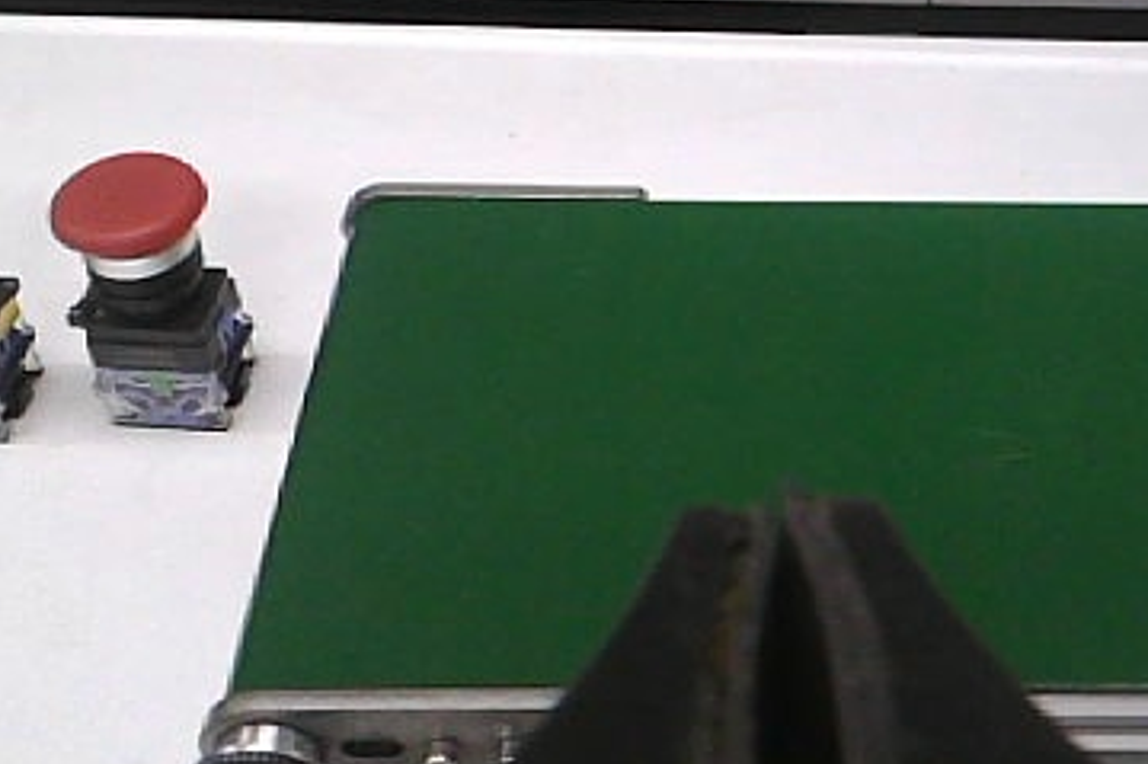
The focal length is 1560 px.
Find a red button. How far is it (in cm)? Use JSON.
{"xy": [129, 206], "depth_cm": 40.3}
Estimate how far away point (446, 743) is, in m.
0.31
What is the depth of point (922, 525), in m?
0.35
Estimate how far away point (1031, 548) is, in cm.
34.1
